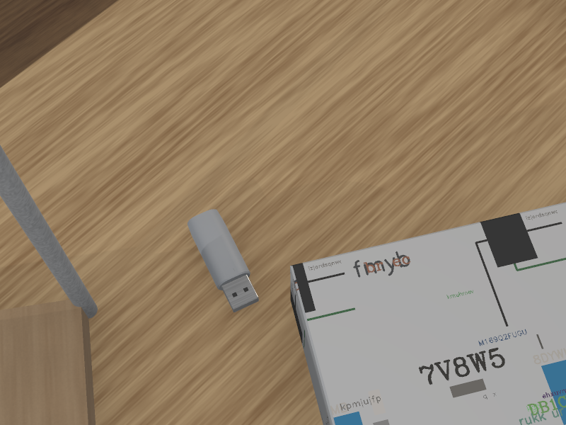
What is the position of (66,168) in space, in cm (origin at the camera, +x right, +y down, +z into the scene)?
(-10.1, -2.1, 40.3)

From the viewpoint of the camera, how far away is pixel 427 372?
1.041 feet

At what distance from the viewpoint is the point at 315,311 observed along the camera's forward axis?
32.8 cm

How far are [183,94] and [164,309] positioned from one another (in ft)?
0.363

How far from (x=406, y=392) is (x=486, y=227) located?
0.075 m

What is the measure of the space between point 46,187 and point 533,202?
0.224 meters

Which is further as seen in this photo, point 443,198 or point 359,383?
point 443,198

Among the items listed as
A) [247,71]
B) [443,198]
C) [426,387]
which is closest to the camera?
[426,387]

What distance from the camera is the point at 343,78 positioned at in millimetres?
423

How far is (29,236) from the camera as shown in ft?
0.964

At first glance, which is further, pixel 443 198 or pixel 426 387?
pixel 443 198

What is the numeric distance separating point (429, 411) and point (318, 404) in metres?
0.057

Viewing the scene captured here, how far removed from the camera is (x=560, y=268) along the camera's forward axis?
0.335 meters

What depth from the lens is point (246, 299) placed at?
1.198ft

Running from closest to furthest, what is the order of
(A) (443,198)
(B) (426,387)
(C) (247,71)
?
1. (B) (426,387)
2. (A) (443,198)
3. (C) (247,71)

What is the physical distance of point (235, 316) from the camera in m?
0.370

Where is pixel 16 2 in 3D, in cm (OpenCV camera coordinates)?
(-47.2, -37.1, 152.5)

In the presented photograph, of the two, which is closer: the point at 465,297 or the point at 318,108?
the point at 465,297

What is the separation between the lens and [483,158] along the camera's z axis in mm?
403

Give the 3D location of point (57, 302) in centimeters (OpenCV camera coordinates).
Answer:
(-9.4, 3.7, 35.8)

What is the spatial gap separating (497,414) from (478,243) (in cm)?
6.7

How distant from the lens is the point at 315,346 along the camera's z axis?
0.322m

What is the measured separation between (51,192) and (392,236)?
15.8 centimetres
